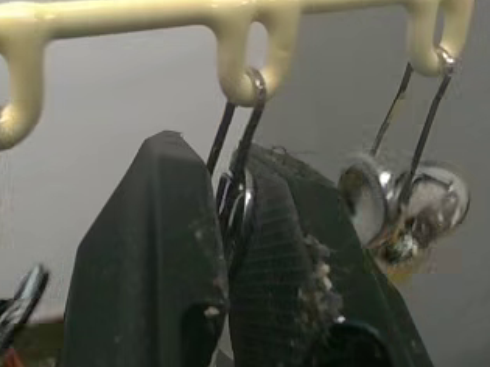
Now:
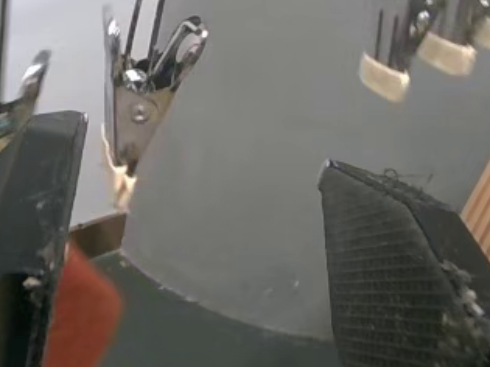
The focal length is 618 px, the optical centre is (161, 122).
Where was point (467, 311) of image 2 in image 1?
on the gripper
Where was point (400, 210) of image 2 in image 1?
on the gripper
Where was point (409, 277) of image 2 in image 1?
on the gripper
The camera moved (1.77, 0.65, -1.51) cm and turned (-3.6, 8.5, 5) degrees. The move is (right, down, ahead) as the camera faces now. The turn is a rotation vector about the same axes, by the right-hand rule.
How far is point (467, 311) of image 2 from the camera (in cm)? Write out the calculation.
In image 1: it moves with the camera, so can't triangulate
Depth ≈ 6.5 cm
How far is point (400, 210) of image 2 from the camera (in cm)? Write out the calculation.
In image 1: it moves with the camera, so can't triangulate
Depth ≈ 8.0 cm
